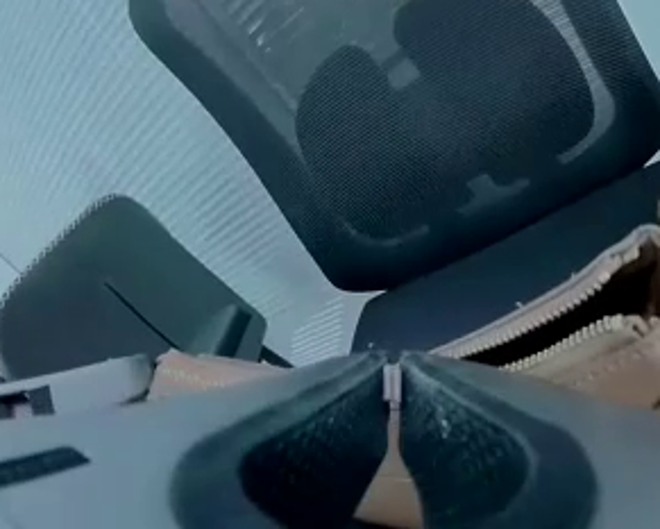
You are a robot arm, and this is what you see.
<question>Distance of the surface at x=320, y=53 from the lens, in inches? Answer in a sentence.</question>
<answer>The depth of the surface at x=320, y=53 is 12.4 inches.</answer>
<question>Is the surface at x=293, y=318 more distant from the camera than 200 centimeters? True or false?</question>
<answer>False.</answer>
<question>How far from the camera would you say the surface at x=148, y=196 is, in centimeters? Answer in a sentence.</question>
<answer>From where the picture was taken, the surface at x=148, y=196 is about 71.2 centimeters away.</answer>
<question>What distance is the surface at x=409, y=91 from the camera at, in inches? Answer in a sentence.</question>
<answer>Looking through the camera, the surface at x=409, y=91 is about 12.0 inches away.</answer>
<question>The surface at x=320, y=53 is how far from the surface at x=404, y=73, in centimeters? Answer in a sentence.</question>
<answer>The real-world distance between the surface at x=404, y=73 and the surface at x=320, y=53 is approximately 9.5 centimeters.</answer>
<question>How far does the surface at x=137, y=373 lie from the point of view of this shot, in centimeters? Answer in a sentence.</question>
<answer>The estimated depth of the surface at x=137, y=373 from the camera is 18.7 centimeters.</answer>
